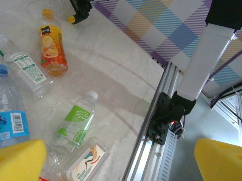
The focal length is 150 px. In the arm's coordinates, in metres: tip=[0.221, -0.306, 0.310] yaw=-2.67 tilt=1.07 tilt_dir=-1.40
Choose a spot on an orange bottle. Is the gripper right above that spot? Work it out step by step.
Orange bottle: at (53, 48)
Spot straight below the gripper: (56, 169)
Gap right in the image ≈ -0.066 m
Gap up in the image ≈ 0.259 m
Image right, in the arm's axes = (cos(yaw), sin(yaw)) = (cos(-2.67), sin(-2.67)) = (-0.891, -0.454)
Image up, in the arm's axes = (-sin(yaw), cos(yaw)) = (0.454, -0.891)
Move = gap right * image right + gap up * image up = -0.066 * (-0.891, -0.454) + 0.259 * (0.454, -0.891) = (0.176, -0.201) m
Goal = tip + move = (0.221, -0.306) + (0.176, -0.201) = (0.397, -0.507) m
Distance to move = sqrt(0.176^2 + (-0.201)^2) = 0.267 m
Lined up (within 0.02 m)? 0.267 >= 0.02, so no
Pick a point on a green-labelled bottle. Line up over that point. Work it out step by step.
Green-labelled bottle: at (75, 121)
Spot straight below the gripper: (56, 169)
Gap right in the image ≈ 0.016 m
Gap up in the image ≈ 0.092 m
Image right, in the arm's axes = (cos(yaw), sin(yaw)) = (cos(-2.67), sin(-2.67)) = (-0.891, -0.454)
Image up, in the arm's axes = (-sin(yaw), cos(yaw)) = (0.454, -0.891)
Move = gap right * image right + gap up * image up = 0.016 * (-0.891, -0.454) + 0.092 * (0.454, -0.891) = (0.028, -0.089) m
Goal = tip + move = (0.221, -0.306) + (0.028, -0.089) = (0.249, -0.395) m
Distance to move = sqrt(0.028^2 + (-0.089)^2) = 0.093 m
Lined up to begin with (within 0.02 m)? 0.093 >= 0.02, so no
